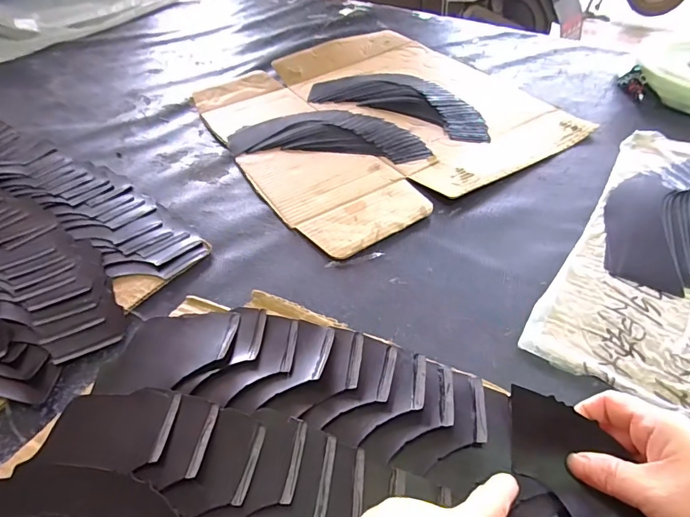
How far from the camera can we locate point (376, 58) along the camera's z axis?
0.755 metres

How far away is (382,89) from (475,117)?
0.511 feet

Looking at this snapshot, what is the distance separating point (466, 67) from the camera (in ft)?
2.323

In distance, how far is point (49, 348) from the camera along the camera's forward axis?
1.239 feet

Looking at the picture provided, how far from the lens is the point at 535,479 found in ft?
0.827

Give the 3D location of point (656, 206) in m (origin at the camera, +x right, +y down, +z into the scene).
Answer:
(0.303, -0.050, 0.401)

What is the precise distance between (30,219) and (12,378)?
8.42 inches

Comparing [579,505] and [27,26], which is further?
[27,26]

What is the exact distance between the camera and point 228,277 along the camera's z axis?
1.400 ft

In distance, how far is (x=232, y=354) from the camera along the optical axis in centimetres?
34.0

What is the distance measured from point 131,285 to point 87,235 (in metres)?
0.104

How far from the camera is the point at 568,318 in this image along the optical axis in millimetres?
345

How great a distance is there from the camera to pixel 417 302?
14.83 inches

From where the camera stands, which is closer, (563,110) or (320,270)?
(320,270)

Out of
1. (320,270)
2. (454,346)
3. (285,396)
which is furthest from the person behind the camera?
(320,270)

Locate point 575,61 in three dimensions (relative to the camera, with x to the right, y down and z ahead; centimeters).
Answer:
(37.6, -32.2, 68.3)

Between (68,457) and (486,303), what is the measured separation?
1.058ft

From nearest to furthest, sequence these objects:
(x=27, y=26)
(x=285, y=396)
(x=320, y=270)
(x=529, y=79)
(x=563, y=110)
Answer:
(x=285, y=396), (x=320, y=270), (x=563, y=110), (x=529, y=79), (x=27, y=26)

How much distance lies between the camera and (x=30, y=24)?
0.930 metres

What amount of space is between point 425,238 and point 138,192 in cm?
34.8

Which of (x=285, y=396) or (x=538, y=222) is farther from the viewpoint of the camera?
(x=538, y=222)

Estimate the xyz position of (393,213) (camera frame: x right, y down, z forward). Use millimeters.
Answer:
(52, -48, 456)

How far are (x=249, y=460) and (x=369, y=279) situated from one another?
0.184m
